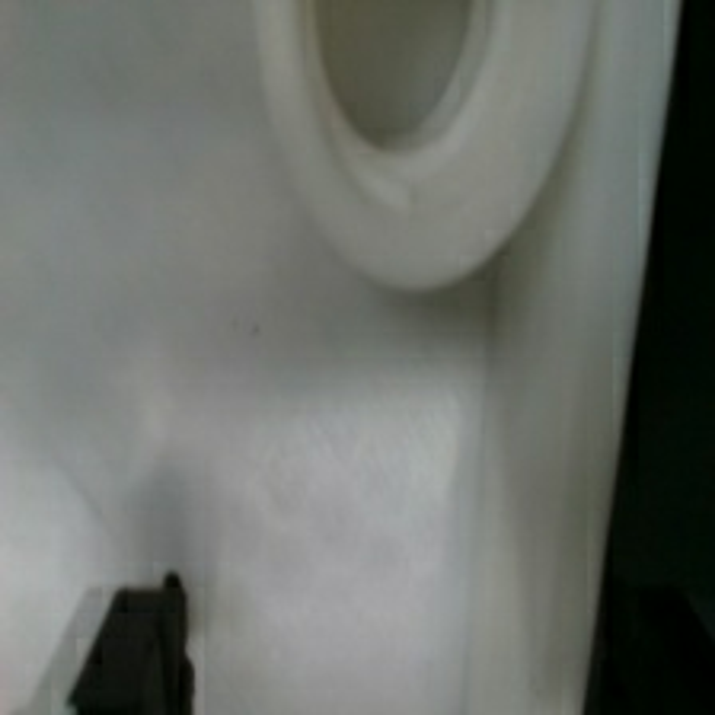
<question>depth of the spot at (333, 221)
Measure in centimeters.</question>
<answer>7.8 centimeters</answer>
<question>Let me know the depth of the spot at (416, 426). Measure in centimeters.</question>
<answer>8.8 centimeters</answer>
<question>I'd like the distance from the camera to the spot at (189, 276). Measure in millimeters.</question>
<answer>80 millimeters</answer>
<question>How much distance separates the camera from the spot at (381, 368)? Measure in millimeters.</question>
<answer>86 millimeters</answer>
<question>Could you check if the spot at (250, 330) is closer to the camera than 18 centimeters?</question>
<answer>Yes</answer>
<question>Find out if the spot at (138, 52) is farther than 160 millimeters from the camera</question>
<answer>No</answer>
